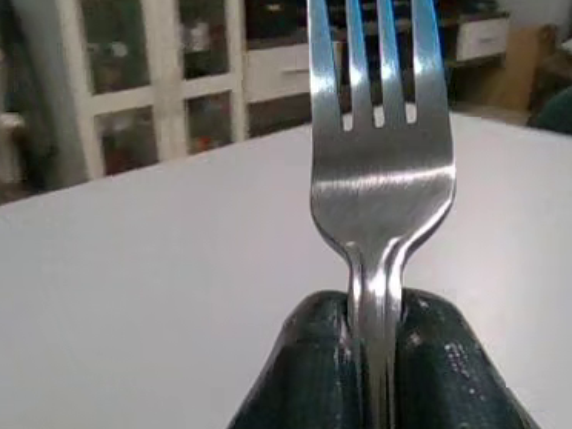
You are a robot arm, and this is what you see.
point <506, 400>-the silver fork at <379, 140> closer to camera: Point <506, 400>.
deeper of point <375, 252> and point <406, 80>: Point <406, 80>.
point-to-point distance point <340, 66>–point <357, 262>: 2 inches.
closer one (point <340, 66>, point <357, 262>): Point <357, 262>.
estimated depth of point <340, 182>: 5 inches.
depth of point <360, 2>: 6 inches.
